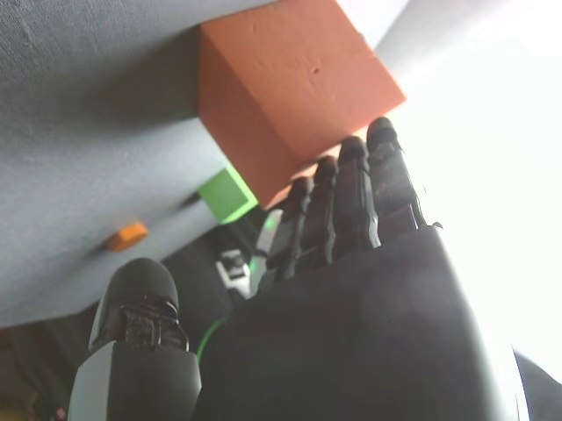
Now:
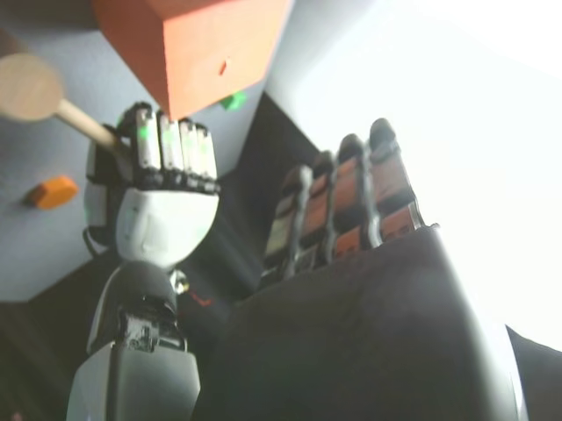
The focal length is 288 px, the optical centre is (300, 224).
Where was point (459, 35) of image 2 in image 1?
[531, 90]
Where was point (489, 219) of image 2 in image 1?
[539, 268]
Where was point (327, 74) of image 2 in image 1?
hidden
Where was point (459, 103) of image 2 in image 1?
[522, 155]
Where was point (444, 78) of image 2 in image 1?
[509, 129]
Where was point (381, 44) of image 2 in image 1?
[445, 90]
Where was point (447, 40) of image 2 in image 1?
[517, 94]
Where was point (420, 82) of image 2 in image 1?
[482, 129]
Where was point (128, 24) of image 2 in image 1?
[246, 139]
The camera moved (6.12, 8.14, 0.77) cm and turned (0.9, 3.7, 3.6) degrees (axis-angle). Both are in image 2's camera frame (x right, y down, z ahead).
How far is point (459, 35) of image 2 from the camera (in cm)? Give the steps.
In image 1: (531, 90)
Lens distortion: small
Without the rotation = (531, 90) rotated by (-0.9, -3.7, -3.6) degrees = (492, 89)
Disparity in y = 89 - 35 = 54 px
Pixels from centre = 89 - 224 = -135 px
Depth = (focal length × move down - pixels from centre × move ahead) / disparity = (288 × 8.14 - (-135) × 0.77) / 54 = (2344.32 - (-103.95)) / 54 = 2448.27 / 54 = 45.3 cm
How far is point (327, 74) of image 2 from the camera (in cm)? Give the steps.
In image 1: hidden, so can't triangulate
Depth ≈ 62.2 cm
